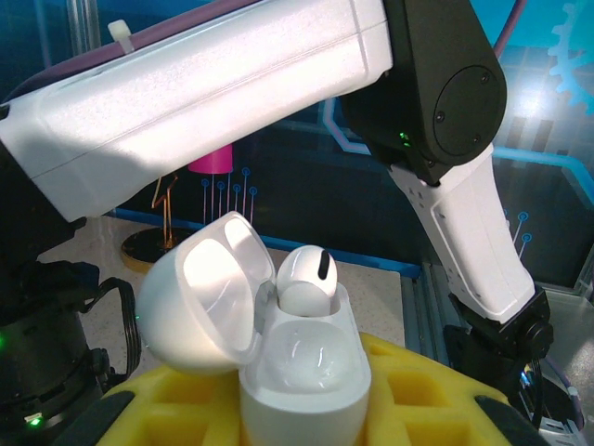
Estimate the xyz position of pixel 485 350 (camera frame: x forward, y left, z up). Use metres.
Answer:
(0.396, -0.209, -0.142)

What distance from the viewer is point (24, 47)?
624 mm

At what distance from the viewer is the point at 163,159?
16.9 cm

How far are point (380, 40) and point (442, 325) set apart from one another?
0.461 metres

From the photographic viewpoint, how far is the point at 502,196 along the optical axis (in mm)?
649

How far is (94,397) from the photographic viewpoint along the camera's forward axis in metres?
0.215

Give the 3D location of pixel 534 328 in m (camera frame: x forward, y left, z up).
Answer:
(0.346, -0.229, -0.102)

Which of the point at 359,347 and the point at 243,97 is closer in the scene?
the point at 359,347

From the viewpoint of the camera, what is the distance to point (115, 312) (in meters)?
0.492

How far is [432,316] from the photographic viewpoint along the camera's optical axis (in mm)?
561

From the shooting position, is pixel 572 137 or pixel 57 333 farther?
pixel 572 137

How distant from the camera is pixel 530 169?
62.3 centimetres

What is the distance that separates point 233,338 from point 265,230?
73.3 cm

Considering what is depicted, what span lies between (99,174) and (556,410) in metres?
0.511

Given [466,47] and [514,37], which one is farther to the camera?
[514,37]

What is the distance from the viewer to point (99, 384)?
8.90 inches

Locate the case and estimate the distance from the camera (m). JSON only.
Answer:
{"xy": [306, 371], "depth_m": 0.054}
